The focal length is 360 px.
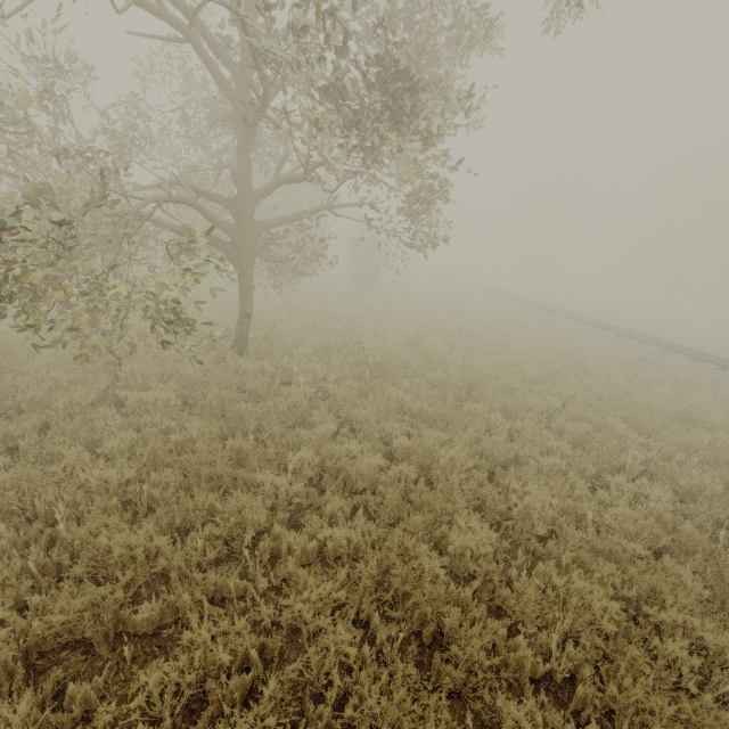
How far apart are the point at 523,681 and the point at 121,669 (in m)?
3.61

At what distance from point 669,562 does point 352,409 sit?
210 inches

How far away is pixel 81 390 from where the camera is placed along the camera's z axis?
6.70 meters

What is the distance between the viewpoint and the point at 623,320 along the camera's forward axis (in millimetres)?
27109

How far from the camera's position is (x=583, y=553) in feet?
15.8

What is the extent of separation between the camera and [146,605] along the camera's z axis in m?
3.36

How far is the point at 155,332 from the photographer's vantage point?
5766 millimetres

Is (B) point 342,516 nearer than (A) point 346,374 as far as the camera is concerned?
Yes

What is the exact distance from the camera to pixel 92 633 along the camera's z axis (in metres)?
3.03

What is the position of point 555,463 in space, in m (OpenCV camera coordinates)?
(3.51, 1.81, 6.70)

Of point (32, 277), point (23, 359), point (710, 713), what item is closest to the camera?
point (710, 713)

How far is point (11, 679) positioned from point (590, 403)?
11778mm

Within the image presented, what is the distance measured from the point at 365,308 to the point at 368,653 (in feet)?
51.0

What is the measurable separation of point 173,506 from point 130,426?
252 cm

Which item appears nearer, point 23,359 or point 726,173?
point 23,359

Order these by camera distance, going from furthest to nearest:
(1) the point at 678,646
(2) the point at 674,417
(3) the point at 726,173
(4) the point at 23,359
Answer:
(3) the point at 726,173, (2) the point at 674,417, (4) the point at 23,359, (1) the point at 678,646

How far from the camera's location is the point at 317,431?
21.7 feet

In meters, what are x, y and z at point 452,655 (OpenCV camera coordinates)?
(0.79, 2.59, 3.24)

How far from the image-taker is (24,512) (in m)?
4.30

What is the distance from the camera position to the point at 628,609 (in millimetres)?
4035

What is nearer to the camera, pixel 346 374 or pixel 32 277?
pixel 32 277

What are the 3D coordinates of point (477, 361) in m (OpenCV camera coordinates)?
(3.62, -0.09, 11.63)
